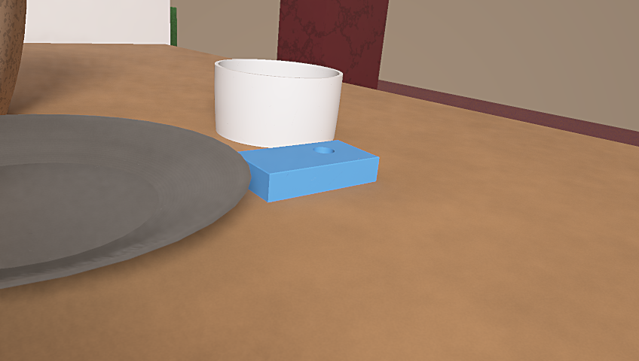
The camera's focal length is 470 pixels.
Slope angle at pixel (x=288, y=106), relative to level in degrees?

89

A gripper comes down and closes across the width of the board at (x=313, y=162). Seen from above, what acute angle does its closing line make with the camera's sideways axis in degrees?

51

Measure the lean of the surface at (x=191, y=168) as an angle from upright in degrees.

65

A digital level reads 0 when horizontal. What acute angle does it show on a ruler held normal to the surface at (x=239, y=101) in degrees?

1

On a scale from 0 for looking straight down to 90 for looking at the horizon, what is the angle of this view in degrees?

70

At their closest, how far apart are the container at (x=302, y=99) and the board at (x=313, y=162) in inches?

1.4

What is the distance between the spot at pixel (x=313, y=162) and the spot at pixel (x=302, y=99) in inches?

3.4

